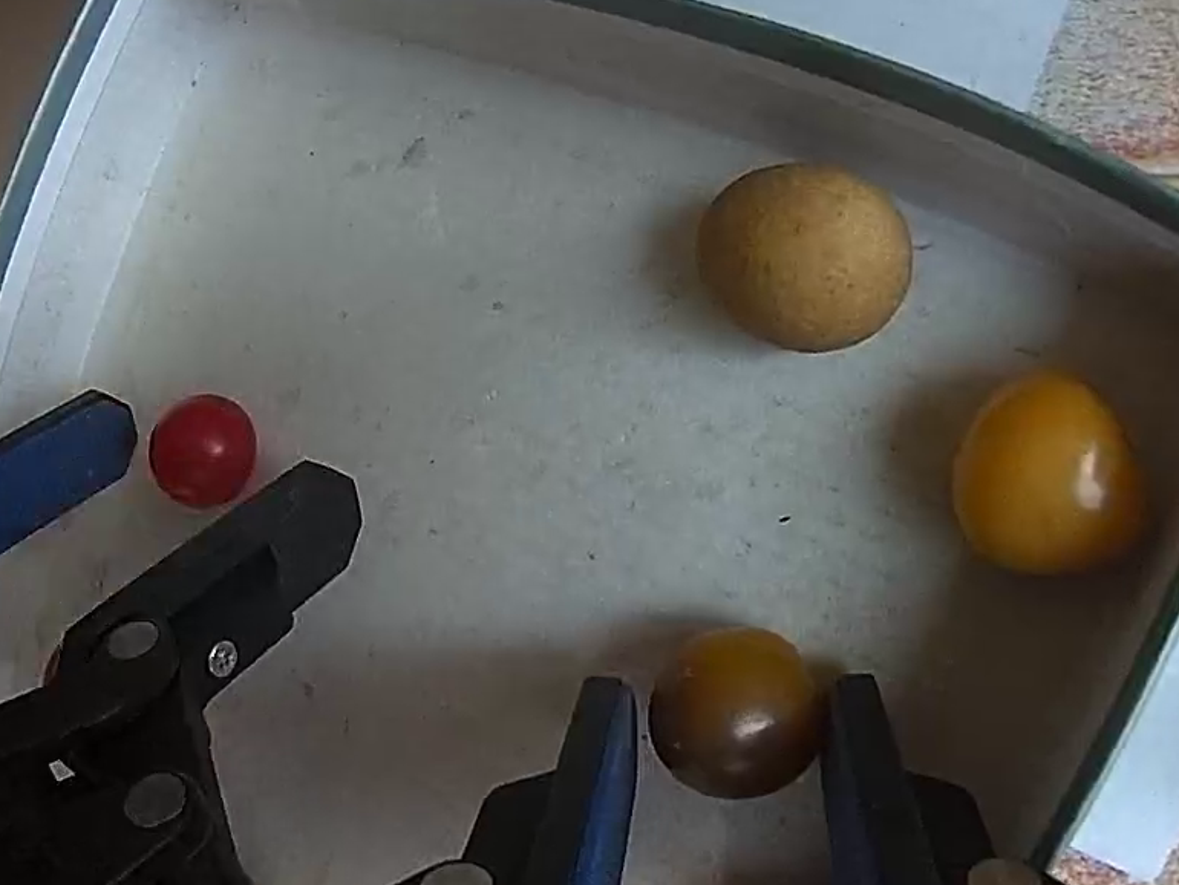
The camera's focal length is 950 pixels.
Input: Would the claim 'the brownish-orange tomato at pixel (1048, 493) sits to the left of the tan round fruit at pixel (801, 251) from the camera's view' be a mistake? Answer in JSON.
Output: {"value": "yes"}
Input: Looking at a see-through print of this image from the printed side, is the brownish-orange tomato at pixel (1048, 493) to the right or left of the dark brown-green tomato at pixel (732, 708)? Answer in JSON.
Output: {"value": "right"}
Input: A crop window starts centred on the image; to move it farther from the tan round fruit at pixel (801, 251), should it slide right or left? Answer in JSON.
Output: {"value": "left"}
